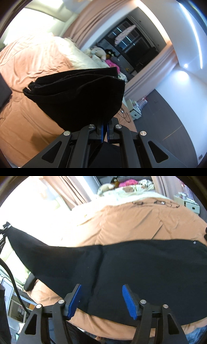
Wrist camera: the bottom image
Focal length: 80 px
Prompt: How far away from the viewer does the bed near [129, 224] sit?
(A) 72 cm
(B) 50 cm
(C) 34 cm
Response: C

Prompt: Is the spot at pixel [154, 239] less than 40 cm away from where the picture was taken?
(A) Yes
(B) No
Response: A

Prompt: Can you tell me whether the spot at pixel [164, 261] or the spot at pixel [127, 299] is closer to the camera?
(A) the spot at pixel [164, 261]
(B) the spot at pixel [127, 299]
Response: B

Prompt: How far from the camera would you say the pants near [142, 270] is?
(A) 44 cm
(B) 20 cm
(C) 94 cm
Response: B

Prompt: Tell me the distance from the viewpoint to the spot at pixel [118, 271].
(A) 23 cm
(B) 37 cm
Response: A

